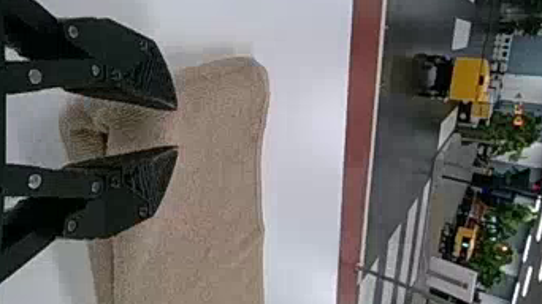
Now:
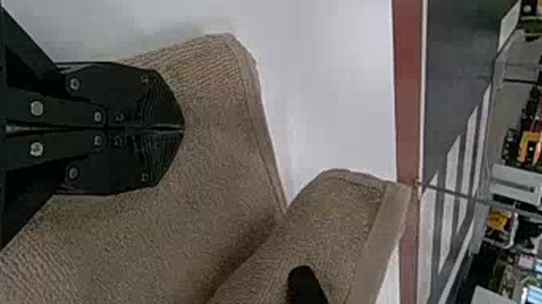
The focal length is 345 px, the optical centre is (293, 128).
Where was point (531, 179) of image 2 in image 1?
[465, 275]
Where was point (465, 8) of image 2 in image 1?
[410, 109]
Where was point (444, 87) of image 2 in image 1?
[389, 176]
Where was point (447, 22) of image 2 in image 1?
[394, 119]
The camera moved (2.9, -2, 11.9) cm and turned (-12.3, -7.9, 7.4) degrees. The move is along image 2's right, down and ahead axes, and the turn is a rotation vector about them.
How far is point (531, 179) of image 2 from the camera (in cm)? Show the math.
Same point in image 1: (465, 275)
Lens distortion: small
With the camera's turn undone = (465, 275) rotated by (12.3, 7.9, -7.4) degrees = (530, 176)
Parallax in y = 176 - 179 = -3 px, too small to triangulate
Depth ≈ 669.1 cm
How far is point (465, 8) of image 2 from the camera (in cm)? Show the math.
Same point in image 1: (410, 109)
Lens distortion: small
With the camera's turn undone = (410, 109) rotated by (12.3, 7.9, -7.4) degrees = (463, 9)
Parallax in x = 463 - 465 = -2 px, too small to triangulate
Depth ≈ 347.6 cm
